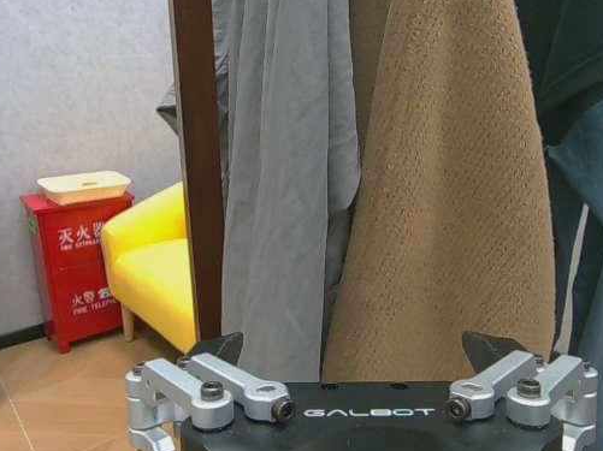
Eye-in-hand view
Okay, pixel column 258, row 402 versus pixel column 447, row 34: which one's closer to the camera?
a: pixel column 258, row 402
b: pixel column 447, row 34
a
Okay, pixel column 324, row 120 versus pixel column 506, row 284: which one's closer to the camera?
a: pixel column 506, row 284
b: pixel column 324, row 120
b
Okay, pixel column 474, row 13 versus pixel column 106, row 15: which one's closer to the camera?
a: pixel column 106, row 15
b: pixel column 474, row 13
b
Camera-to-pixel column 128, row 184 range?
a: 186.5 cm
b: 341.1 cm
a
How far is pixel column 258, row 402 from pixel column 474, row 13?
a: 15.8 cm
b: 43.9 cm
c: 26.3 cm
d: 9.5 cm
c
Could you work out the distance between pixel column 128, row 184 and pixel column 447, row 34?
a: 174.8 cm
b: 79.8 cm
c: 118.1 cm
a
what is distance between pixel column 506, row 284 and pixel column 324, row 120
a: 16.7 cm
b: 36.0 cm
c: 3.6 cm
d: 7.7 cm
a
